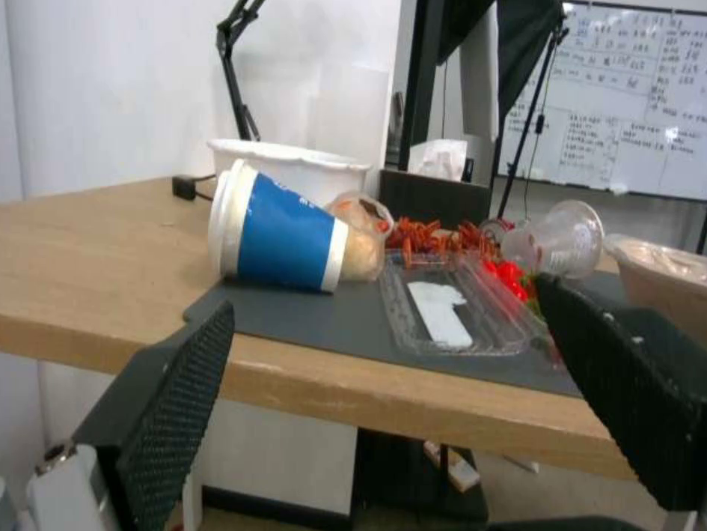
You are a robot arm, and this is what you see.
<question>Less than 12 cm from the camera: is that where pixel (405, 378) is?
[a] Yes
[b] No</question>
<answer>b</answer>
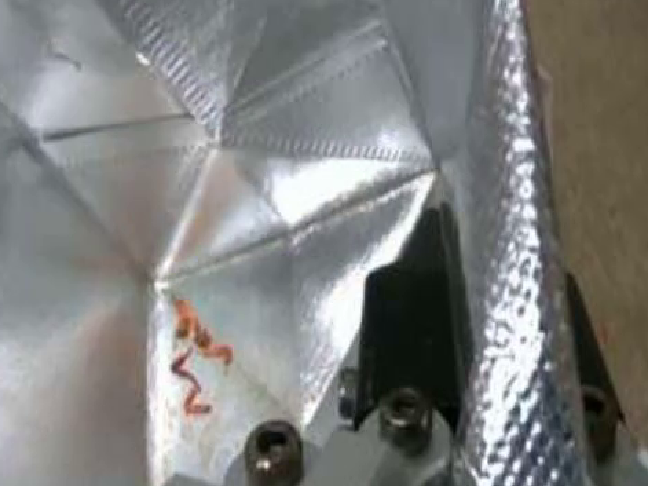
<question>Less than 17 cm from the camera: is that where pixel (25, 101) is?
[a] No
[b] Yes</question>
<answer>a</answer>
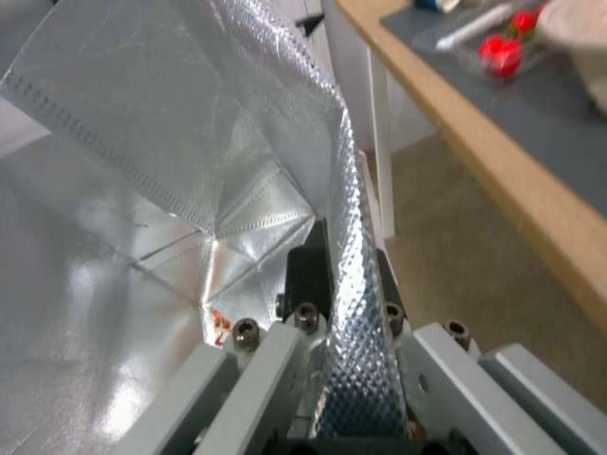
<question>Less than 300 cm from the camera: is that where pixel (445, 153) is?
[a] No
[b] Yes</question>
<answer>b</answer>
